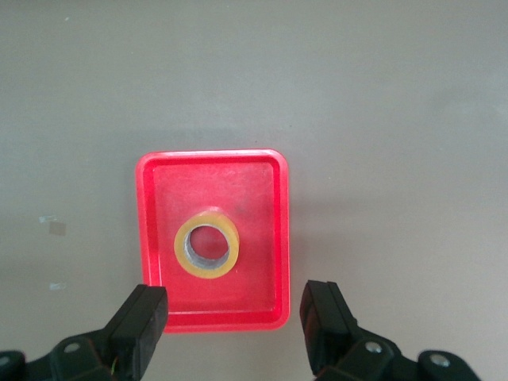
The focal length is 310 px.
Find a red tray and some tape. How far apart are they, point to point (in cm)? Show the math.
Red tray: at (240, 184), depth ≈ 56.2 cm
Tape: at (196, 265), depth ≈ 53.2 cm
Difference across the image ≈ 16.0 cm
Depth difference = 56.2 − 53.2 = 3.0 cm
Straight-line distance = √(difference across the image² + depth difference²) = √(16.0² + 3.0²) = 16.3 cm
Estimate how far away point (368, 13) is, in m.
0.529
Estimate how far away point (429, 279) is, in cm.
58.8
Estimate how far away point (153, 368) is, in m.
0.603
